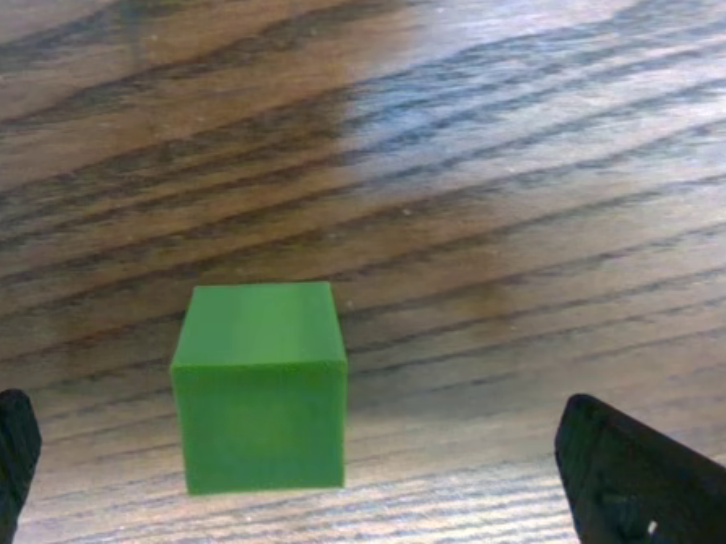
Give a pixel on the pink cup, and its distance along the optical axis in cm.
pink cup not found
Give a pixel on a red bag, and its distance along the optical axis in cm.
can't see any red bag
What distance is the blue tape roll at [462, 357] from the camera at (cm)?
not found
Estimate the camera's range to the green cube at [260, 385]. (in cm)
8.0
